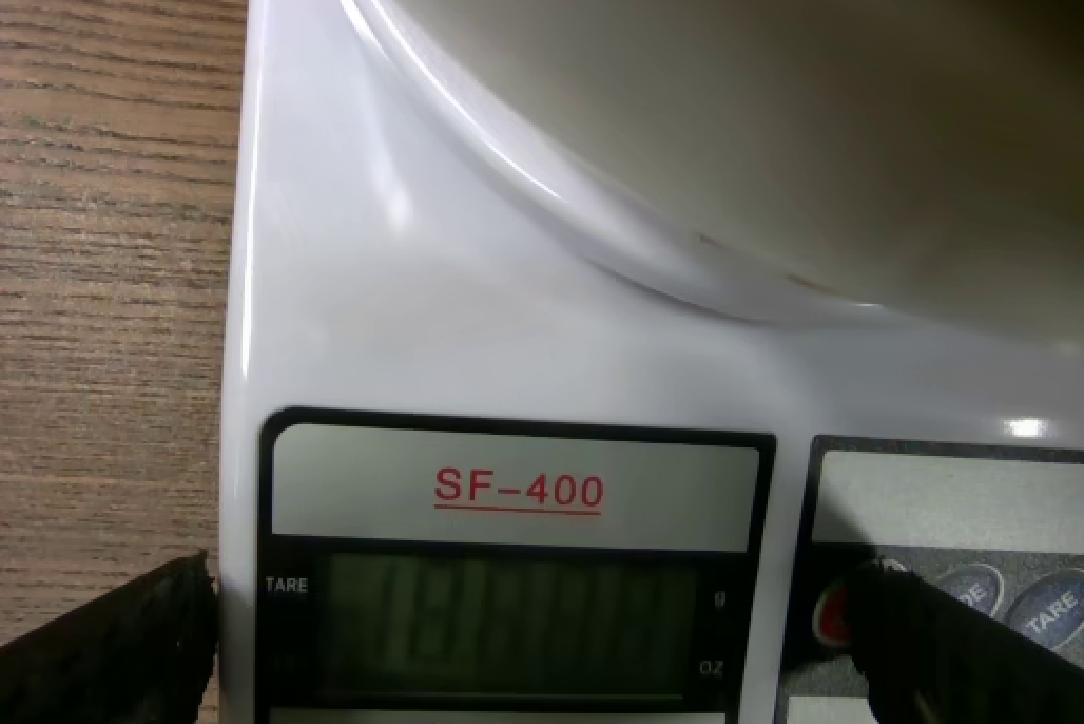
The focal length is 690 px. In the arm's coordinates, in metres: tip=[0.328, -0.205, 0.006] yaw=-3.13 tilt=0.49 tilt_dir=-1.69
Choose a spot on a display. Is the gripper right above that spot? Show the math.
Display: pixel (509, 615)
Spot straight below the gripper: (542, 603)
Gap right in the image ≈ -0.005 m
Gap up in the image ≈ -0.001 m
Image right, in the arm's axes = (cos(yaw), sin(yaw)) = (cos(-3.13), sin(-3.13)) = (-1.000, -0.012)
Image up, in the arm's axes = (-sin(yaw), cos(yaw)) = (0.012, -1.000)
Move = gap right × image right + gap up × image up = -0.005 × (-1.000, -0.012) + (-0.001) × (0.012, -1.000) = (0.005, 0.001) m
Goal = tip + move = (0.328, -0.205) + (0.005, 0.001) = (0.333, -0.204) m
Distance to move = √(0.005² + 0.001²) = 0.005 m
Lined up (within 0.02 m)? 0.005 < 0.02, so yes
